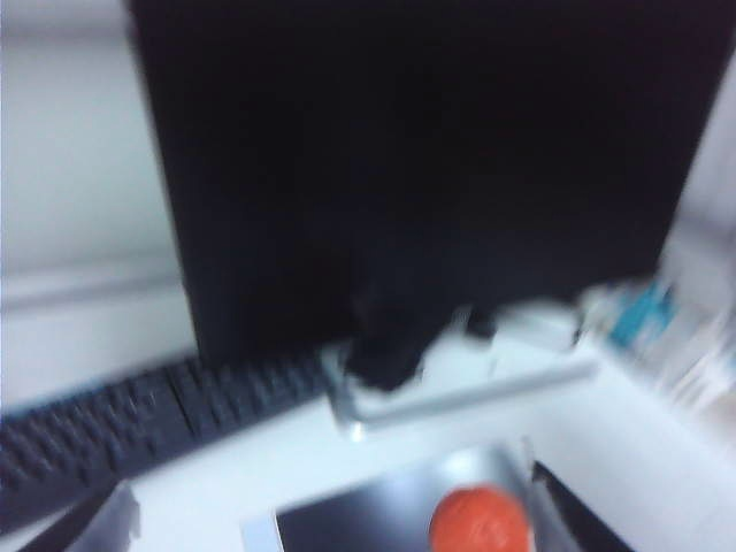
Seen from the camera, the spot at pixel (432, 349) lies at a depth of 67.8cm.
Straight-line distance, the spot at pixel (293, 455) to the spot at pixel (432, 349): 23.5cm.
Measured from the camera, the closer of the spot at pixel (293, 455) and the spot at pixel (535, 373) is the spot at pixel (293, 455).
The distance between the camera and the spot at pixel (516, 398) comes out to 60.7cm.
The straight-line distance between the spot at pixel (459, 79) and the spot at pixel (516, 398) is 36.6cm.
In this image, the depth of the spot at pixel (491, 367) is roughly 65.3cm.
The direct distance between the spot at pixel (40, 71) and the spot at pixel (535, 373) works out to 67.3cm.
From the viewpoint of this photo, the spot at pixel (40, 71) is 58.6cm away.
